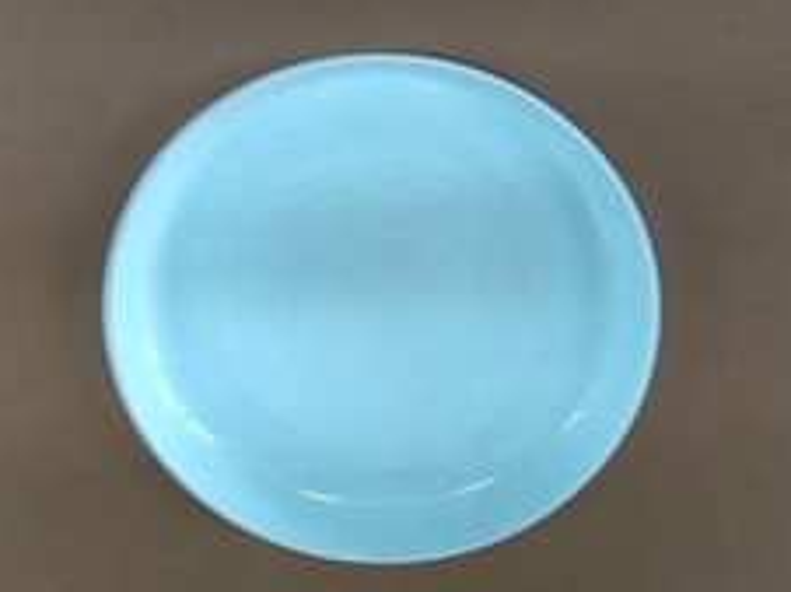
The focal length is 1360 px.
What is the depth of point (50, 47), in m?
0.456
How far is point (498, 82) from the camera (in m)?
0.439
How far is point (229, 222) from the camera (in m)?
0.467
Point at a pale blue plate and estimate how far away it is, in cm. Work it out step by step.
Pixel: (383, 278)
Edges: (106, 310), (659, 310)
Size in pixels = 659 - 106 = 553 px
True size: about 18.7 cm
Depth = focal length * true size / size in pixels = 1360 * 18.7 / 553 = 46.0 cm
